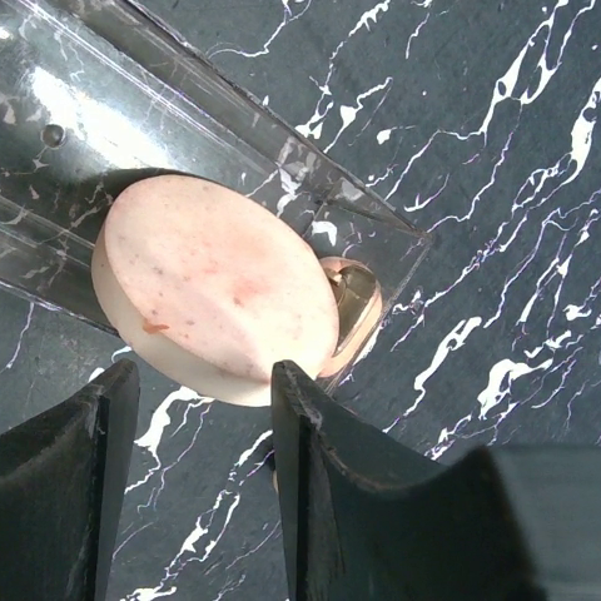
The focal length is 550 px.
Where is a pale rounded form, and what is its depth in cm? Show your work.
Location: (212, 287)
Edges: (106, 223), (326, 361)
Span in the image = √((326 - 106)² + (361 - 223)²) = 260 px
True span ≈ 8.5 cm
Distance = focal length × true span / span in the image = 550 × 8.5 / 260 = 18.0 cm
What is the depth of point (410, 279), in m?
0.271
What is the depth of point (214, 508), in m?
0.279
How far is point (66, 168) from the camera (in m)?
0.197
